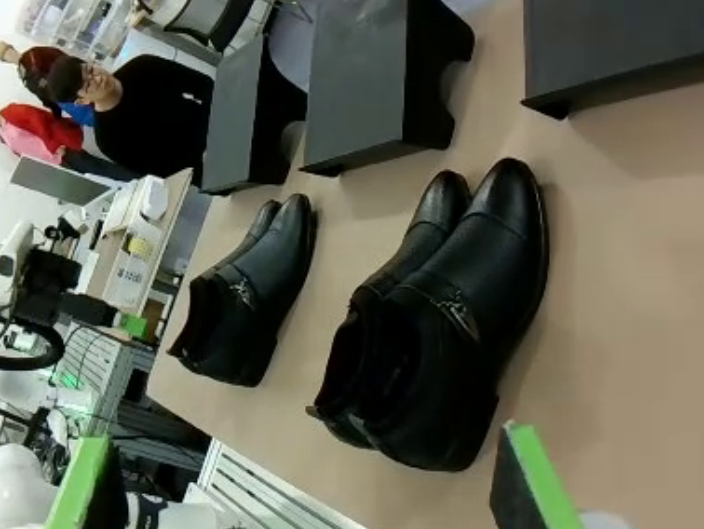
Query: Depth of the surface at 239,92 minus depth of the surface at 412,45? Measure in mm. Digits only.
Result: 399
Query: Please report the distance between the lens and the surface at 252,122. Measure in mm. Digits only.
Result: 1040
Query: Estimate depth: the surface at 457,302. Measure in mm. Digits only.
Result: 518
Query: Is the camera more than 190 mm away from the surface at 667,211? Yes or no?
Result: Yes
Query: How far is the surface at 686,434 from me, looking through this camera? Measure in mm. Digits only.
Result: 394
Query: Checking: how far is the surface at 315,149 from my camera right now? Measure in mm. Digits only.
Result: 846
